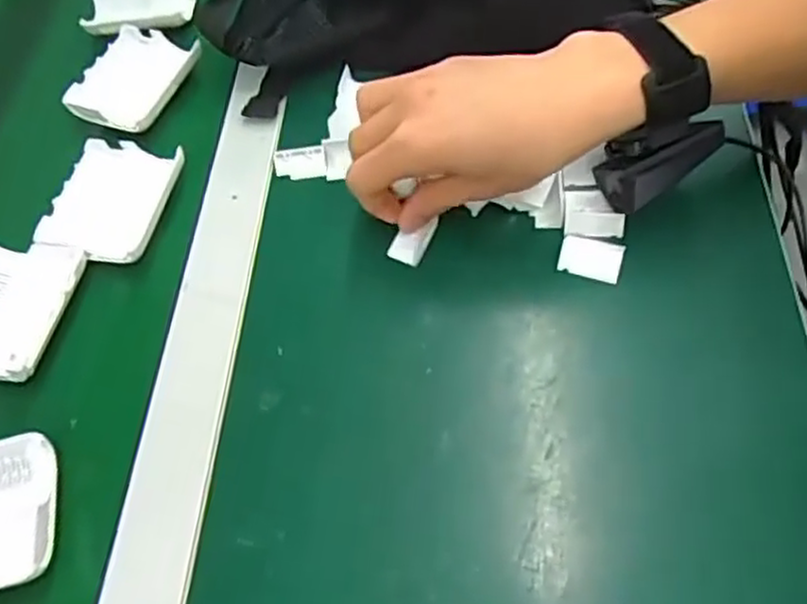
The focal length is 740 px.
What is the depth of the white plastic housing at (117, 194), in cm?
46.5
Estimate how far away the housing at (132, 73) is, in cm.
52.5
